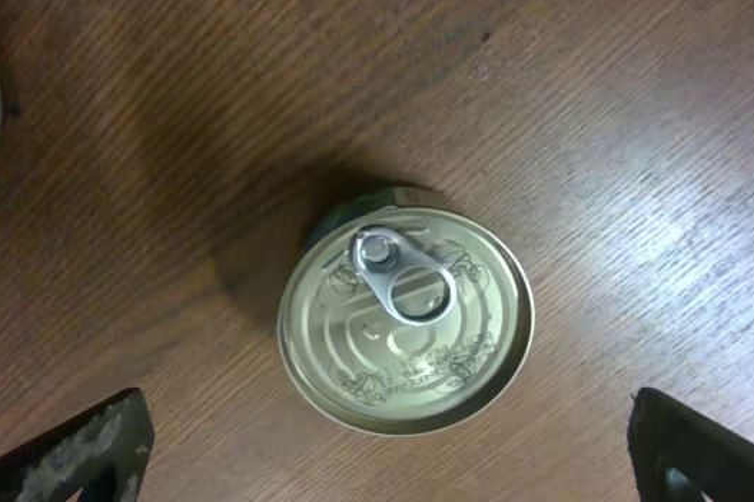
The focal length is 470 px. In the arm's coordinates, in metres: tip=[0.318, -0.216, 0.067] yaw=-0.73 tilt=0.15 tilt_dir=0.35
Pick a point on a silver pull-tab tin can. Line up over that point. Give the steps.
Silver pull-tab tin can: pixel (405, 323)
Going straight down, the gripper lands at: (383, 316)
Gap right in the picture ~ 0.008 m
Gap up in the picture ~ -0.003 m
Picture right, in the arm's axes = (cos(yaw), sin(yaw)) = (cos(-0.73), sin(-0.73)) = (0.745, -0.667)
Picture up, in the arm's axes = (-sin(yaw), cos(yaw)) = (0.667, 0.745)
Move = gap right * picture right + gap up * picture up = 0.008 * (0.745, -0.667) + (-0.003) * (0.667, 0.745) = (0.004, -0.008) m
New position = tip + move = (0.318, -0.216) + (0.004, -0.008) = (0.322, -0.224) m
Length of the move = sqrt(0.004**2 + (-0.008)**2) = 0.009 m
Lined up to begin with (within 0.02 m)? 0.009 < 0.02, so yes
